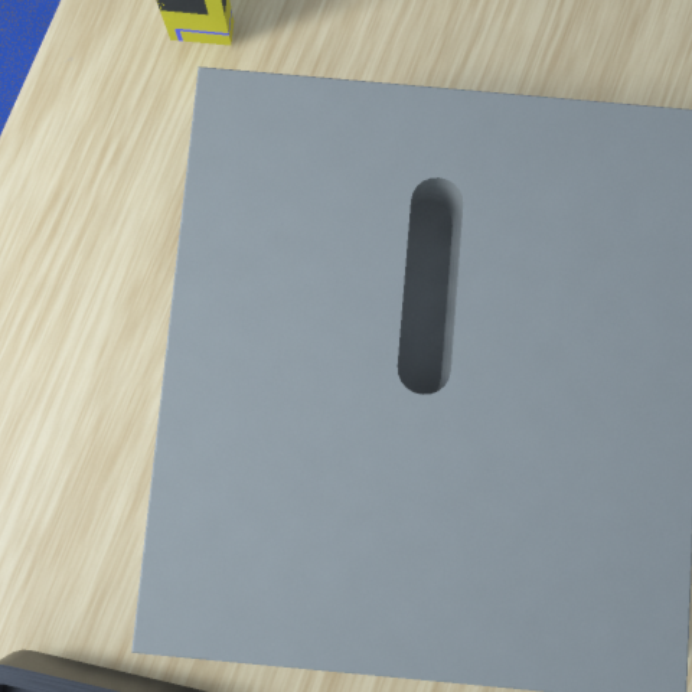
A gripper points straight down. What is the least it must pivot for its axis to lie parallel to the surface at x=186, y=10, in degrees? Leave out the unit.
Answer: 0
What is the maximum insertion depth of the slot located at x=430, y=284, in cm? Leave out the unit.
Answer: 2
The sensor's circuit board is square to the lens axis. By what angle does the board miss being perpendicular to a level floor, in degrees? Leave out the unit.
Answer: 82
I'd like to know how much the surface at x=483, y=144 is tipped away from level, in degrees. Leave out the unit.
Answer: 0
